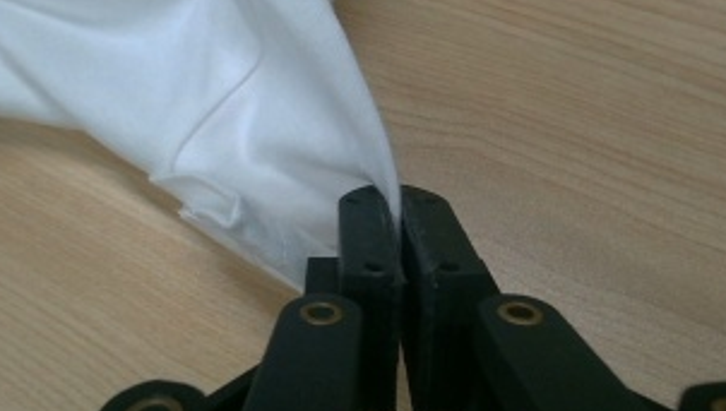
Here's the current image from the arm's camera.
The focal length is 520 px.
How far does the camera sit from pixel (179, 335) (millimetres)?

132

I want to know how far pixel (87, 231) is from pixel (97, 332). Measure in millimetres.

29

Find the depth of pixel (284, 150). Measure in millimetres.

121

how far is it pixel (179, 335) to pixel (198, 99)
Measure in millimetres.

61

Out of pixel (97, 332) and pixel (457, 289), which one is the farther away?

pixel (97, 332)

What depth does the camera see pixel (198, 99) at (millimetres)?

133

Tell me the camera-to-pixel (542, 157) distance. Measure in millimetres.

144

